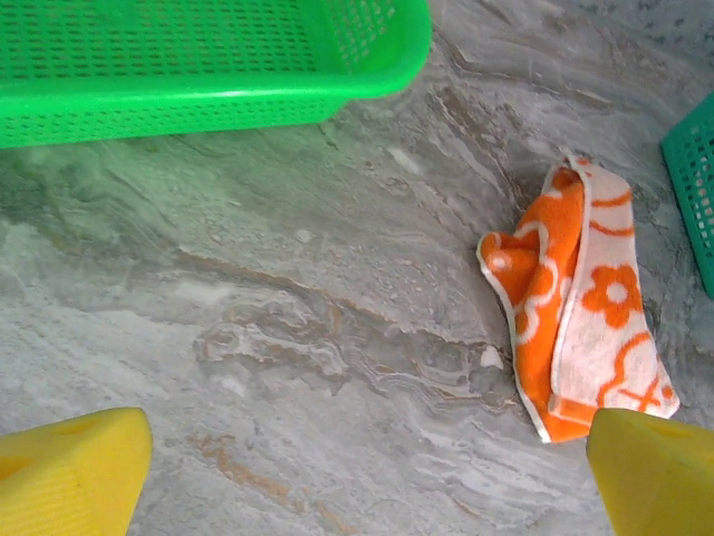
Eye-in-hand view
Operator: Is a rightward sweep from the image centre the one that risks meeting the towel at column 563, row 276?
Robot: Yes.
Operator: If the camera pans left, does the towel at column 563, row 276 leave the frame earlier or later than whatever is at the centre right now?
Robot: Earlier.
